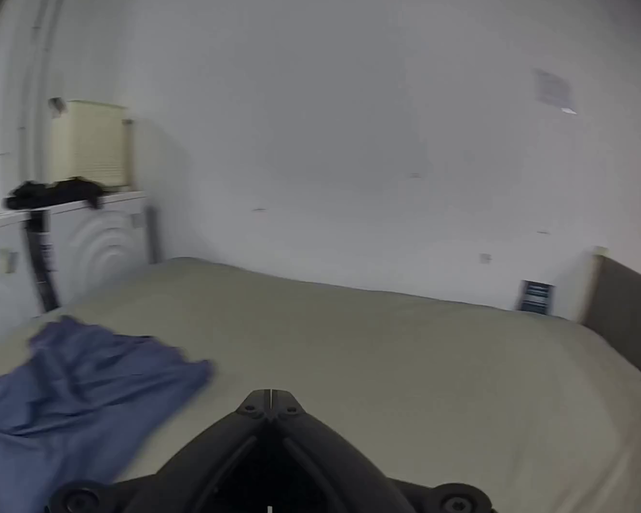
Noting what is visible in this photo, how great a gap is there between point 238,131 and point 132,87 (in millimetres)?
828

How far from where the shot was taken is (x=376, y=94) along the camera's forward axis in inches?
38.22

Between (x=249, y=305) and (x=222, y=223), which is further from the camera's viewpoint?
(x=222, y=223)

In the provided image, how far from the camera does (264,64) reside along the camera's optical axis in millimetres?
1014

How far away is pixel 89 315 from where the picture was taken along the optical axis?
0.617 metres

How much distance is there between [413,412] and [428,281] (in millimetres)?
717

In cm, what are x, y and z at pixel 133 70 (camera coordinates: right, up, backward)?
(-103.5, 113.8, -111.4)

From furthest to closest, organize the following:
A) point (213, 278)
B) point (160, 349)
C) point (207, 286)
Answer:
point (213, 278), point (207, 286), point (160, 349)

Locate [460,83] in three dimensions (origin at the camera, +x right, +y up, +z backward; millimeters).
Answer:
(587, 691, -886)

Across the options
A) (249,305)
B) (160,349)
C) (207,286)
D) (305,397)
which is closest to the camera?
(305,397)

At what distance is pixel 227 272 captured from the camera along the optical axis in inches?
43.79

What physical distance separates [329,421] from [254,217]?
37.56 inches

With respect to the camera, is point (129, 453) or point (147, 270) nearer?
point (129, 453)

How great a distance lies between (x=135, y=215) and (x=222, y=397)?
1.066m

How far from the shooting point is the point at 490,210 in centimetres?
98.1

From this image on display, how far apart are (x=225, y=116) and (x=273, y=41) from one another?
421 mm

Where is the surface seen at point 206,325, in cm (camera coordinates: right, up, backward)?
(-30.7, -18.8, -68.3)

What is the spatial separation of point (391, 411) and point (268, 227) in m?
0.924

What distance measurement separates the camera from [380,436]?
0.400m

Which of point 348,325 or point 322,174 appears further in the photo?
point 322,174

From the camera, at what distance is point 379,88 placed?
0.962m

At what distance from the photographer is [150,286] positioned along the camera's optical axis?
0.885m

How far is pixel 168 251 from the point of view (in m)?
1.354
